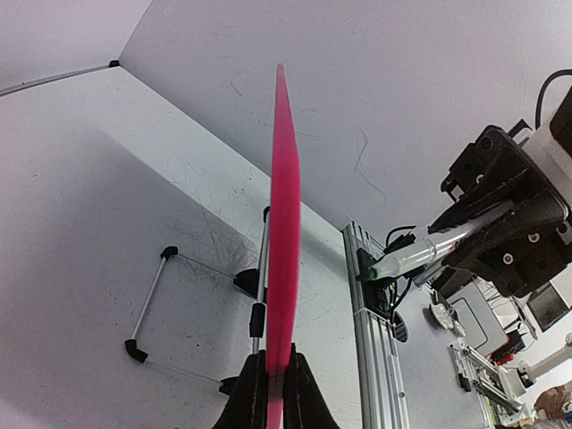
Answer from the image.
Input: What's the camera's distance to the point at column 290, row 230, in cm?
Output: 6.0 centimeters
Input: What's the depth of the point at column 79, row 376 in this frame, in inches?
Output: 7.5 inches
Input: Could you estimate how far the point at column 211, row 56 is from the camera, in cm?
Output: 62.5 centimeters
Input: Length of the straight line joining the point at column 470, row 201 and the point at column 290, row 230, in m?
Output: 0.106 meters
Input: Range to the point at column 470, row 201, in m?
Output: 0.121 meters
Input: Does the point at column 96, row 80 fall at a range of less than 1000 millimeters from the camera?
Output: Yes
